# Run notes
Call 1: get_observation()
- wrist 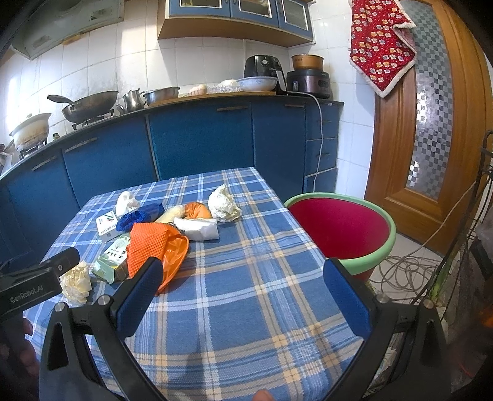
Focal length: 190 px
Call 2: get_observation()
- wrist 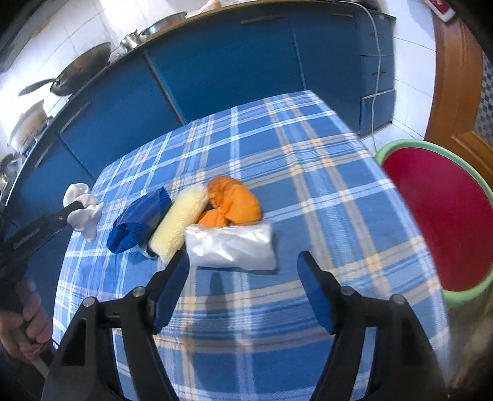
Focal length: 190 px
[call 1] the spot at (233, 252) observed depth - 10.2 in.
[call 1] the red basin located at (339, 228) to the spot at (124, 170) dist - 29.9 in.
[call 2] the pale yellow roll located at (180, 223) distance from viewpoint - 6.5 in.
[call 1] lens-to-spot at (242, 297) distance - 7.5 in.
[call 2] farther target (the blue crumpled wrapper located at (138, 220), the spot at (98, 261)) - The spot at (98, 261).
